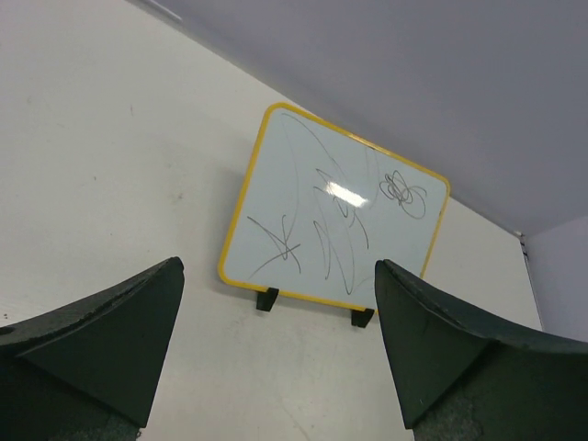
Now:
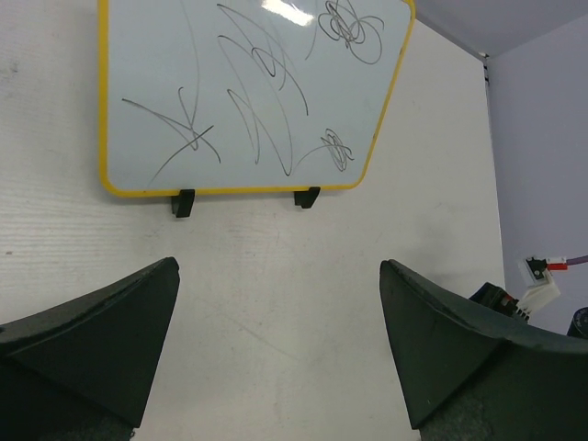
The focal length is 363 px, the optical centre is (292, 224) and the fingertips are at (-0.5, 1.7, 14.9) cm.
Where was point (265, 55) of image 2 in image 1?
[342, 202]
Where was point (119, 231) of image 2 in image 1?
[216, 313]
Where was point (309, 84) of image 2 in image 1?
[370, 226]
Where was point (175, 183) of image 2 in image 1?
[266, 281]
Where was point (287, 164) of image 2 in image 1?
[349, 285]
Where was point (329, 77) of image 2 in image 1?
[385, 223]
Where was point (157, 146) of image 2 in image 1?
[260, 252]
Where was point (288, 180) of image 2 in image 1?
[348, 298]
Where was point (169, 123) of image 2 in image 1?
[272, 237]
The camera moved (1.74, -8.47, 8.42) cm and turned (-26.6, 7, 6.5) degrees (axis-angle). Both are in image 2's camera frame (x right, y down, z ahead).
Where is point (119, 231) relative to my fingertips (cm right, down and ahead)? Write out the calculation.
Same point in image 1: (216, 313)
Lens distortion: small
Corrected for the turn = (216, 313) rotated by (26.6, -7, -6.5) degrees = (170, 153)
Disparity in y = 153 − 231 = -78 px
Pixels from centre = 153 − 224 = -71 px
Depth = (focal length × move down − pixels from centre × move ahead) ÷ disparity = (363 × (-8.47) − (-71) × 8.42) ÷ (-78) = (-3074.61 − (-597.82)) ÷ (-78) = -2476.79 ÷ (-78) = 31.8 cm
Right of the camera = (x − centre x) × depth ÷ focal length = (119 − 292) × 31.8 ÷ 363 = -15.2 cm
Down from the camera = (y − centre y) × depth ÷ focal length = (231 − 224) × 31.8 ÷ 363 = 0.6 cm
From the fingertips = (right, down, depth) − fingertips = (-15.2, 0.6, 31.8) − (-0.5, 1.7, 14.9) = (-14.7, -1.1, 16.9) cm
Between the fingers? no
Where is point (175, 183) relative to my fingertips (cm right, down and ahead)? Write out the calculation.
Same point in image 1: (266, 281)
Lens distortion: small
Corrected for the turn = (266, 281) rotated by (26.6, -7, -6.5) degrees = (215, 114)
Disparity in y = 114 − 183 = -69 px
Pixels from centre = 114 − 224 = -110 px
Depth = (focal length × move down − pixels from centre × move ahead) ÷ disparity = (363 × (-8.47) − (-110) × 8.42) ÷ (-69) = (-3074.61 − (-926.2)) ÷ (-69) = -2148.41 ÷ (-69) = 31.1 cm
Right of the camera = (x − centre x) × depth ÷ focal length = (175 − 292) × 31.1 ÷ 363 = -10.0 cm
Down from the camera = (y − centre y) × depth ÷ focal length = (183 − 224) × 31.1 ÷ 363 = -3.5 cm
From the fingertips = (right, down, depth) − fingertips = (-10.0, -3.5, 31.1) − (-0.5, 1.7, 14.9) = (-9.5, -5.2, 16.2) cm
Between the fingers? no
